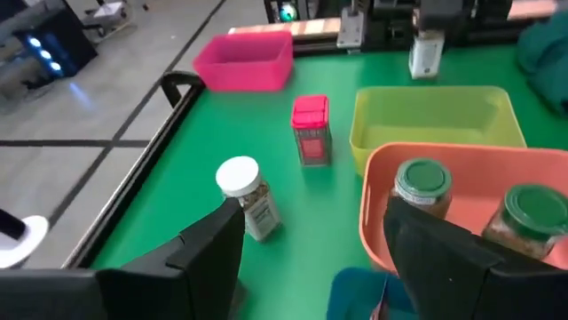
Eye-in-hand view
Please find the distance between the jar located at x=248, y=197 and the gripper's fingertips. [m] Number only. 0.200
